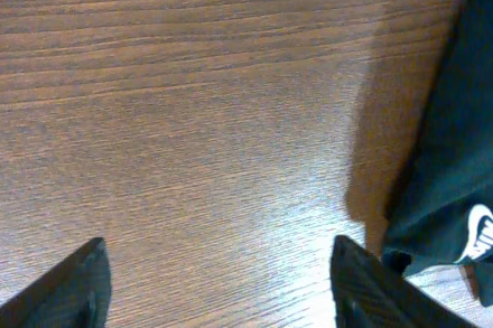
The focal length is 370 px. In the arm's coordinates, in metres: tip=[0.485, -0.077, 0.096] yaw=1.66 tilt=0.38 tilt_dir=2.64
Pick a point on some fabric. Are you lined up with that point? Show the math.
Fabric: at (486, 209)
Going straight down, the gripper lands at: (178, 162)
Gap right in the image ~ 0.176 m
Gap up in the image ~ -0.030 m
Image right, in the arm's axes = (cos(yaw), sin(yaw)) = (cos(1.66), sin(1.66)) = (-0.089, 0.996)
Image up, in the arm's axes = (-sin(yaw), cos(yaw)) = (-0.996, -0.089)
Move = gap right * image right + gap up * image up = 0.176 * (-0.089, 0.996) + (-0.030) * (-0.996, -0.089) = (0.014, 0.178) m
Goal = tip + move = (0.485, -0.077) + (0.014, 0.178) = (0.499, 0.101) m
Length of the move = sqrt(0.014**2 + 0.178**2) = 0.179 m
Lined up (within 0.02 m)? 0.179 >= 0.02, so no
